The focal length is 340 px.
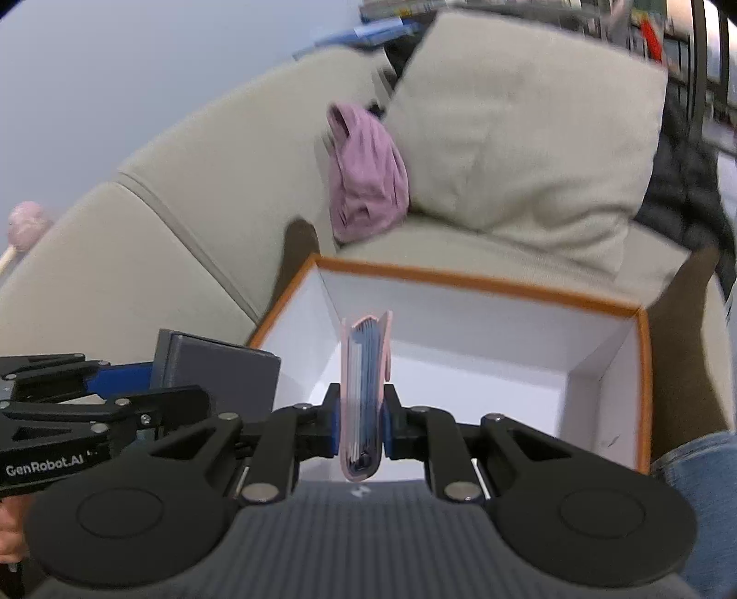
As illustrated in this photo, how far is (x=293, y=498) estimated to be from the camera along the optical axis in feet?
0.18

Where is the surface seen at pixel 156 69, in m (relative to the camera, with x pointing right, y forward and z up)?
(-0.369, 0.403, 0.421)

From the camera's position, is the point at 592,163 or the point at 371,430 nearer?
the point at 371,430

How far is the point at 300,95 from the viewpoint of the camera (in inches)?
17.91

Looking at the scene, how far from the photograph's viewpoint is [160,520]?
43mm

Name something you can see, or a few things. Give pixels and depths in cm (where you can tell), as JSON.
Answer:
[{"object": "black garment", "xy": [681, 184]}, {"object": "grey case", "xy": [216, 373]}, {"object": "pink wallet", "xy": [365, 392], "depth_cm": 11.4}]

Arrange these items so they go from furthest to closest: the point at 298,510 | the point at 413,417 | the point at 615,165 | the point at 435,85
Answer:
the point at 435,85, the point at 615,165, the point at 413,417, the point at 298,510

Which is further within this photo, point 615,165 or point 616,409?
point 615,165

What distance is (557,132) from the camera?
1.128 ft

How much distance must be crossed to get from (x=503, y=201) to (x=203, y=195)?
14.82 inches

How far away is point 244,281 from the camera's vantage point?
39.8 cm

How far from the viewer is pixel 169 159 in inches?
14.14

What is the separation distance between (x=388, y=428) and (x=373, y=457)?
0.02 meters

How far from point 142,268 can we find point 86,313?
8.6 centimetres

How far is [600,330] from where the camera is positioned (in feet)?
0.77

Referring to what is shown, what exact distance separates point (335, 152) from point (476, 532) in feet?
1.63

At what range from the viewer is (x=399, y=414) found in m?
0.10

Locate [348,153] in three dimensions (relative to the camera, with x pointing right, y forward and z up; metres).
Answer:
(-0.026, 0.442, 0.217)
